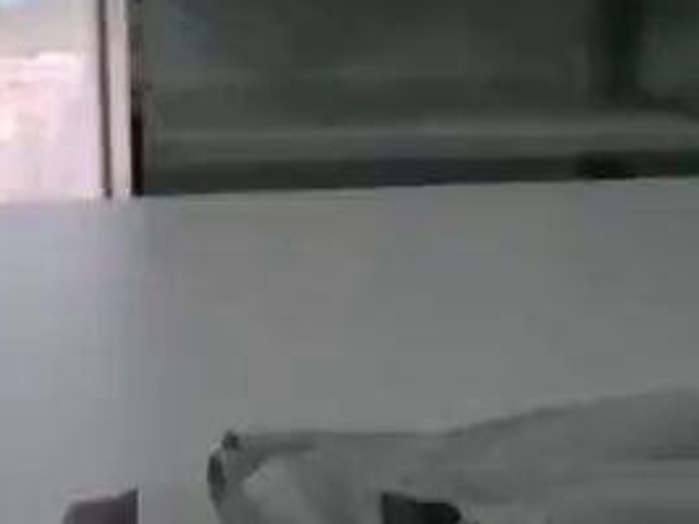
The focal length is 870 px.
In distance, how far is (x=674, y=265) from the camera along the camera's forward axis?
21.02 inches

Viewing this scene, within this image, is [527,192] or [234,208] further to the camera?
[527,192]

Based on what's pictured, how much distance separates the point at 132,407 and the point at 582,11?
1.542 m

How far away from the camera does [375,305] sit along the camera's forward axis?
442 millimetres

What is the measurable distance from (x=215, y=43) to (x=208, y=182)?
0.245m

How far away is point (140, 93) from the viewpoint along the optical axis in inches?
39.92

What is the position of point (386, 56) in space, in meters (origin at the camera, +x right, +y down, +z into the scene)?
(0.057, -0.367, 1.600)

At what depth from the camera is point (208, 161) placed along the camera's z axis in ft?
3.740

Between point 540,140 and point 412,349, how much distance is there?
38.13 inches

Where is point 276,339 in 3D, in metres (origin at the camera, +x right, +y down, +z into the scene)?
(-0.035, 0.035, 0.393)

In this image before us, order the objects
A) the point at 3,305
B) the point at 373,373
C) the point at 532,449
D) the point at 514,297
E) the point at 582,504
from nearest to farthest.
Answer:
the point at 582,504 → the point at 532,449 → the point at 373,373 → the point at 3,305 → the point at 514,297

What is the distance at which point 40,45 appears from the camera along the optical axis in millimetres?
1579

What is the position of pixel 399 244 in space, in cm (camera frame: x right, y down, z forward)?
(2.7, -1.0, 53.9)

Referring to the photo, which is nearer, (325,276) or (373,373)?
(373,373)

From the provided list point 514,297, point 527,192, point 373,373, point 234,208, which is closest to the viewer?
point 373,373

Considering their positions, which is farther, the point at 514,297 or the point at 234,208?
the point at 234,208

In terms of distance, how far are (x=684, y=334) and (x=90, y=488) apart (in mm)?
295

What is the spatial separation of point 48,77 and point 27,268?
1261mm

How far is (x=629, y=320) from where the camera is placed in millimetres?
446

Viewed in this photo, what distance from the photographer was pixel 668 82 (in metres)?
1.692

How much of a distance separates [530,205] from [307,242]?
7.44 inches

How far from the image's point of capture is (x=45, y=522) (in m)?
0.249

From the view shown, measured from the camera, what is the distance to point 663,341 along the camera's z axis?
0.423 m
